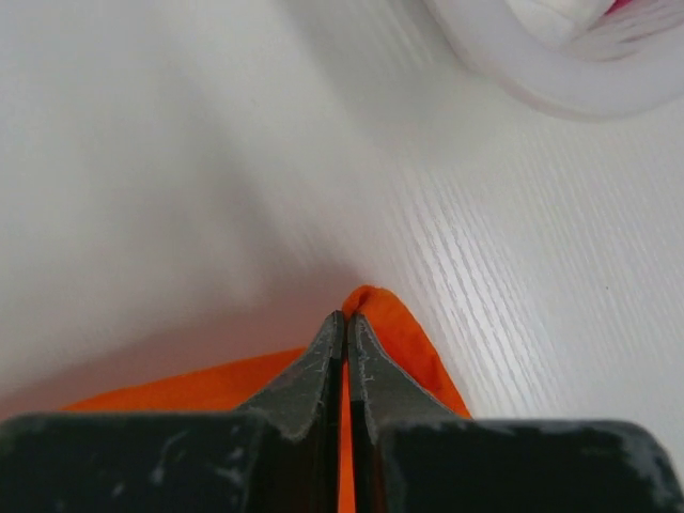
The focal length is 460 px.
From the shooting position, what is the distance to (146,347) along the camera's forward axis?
0.212 m

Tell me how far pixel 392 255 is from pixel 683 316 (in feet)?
0.476

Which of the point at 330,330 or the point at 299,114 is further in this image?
the point at 299,114

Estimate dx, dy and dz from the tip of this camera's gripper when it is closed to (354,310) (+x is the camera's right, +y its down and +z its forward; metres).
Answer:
(0.004, 0.002, 0.055)

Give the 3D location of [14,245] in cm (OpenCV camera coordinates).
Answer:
(-14.5, -0.5, 20.8)

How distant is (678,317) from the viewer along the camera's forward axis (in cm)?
21.5

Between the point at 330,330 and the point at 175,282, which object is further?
the point at 175,282

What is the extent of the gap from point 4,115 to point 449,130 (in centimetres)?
19.5

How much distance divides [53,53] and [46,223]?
0.074 meters

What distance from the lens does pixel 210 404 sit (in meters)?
0.211

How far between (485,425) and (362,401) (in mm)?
49

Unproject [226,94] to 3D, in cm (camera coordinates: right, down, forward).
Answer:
(-5.1, -7.1, 20.6)

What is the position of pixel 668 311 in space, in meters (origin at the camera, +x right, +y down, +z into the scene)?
(0.157, 0.026, 0.215)

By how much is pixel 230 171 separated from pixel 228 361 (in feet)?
0.282

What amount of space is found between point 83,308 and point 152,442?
0.205 metres

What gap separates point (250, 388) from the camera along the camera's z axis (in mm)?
211

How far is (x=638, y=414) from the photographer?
0.218 m

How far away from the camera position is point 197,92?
20.5cm

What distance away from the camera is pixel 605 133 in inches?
8.22

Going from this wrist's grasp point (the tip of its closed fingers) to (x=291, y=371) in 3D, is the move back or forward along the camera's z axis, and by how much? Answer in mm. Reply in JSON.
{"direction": "back", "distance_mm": 53}

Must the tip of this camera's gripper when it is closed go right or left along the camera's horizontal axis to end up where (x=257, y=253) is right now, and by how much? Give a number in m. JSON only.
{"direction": "left", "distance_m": 0.040}

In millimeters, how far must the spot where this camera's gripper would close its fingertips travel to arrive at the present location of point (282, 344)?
73

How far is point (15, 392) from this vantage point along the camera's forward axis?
21.2cm

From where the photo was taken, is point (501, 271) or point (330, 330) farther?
point (501, 271)

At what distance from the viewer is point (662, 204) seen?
21.1 cm
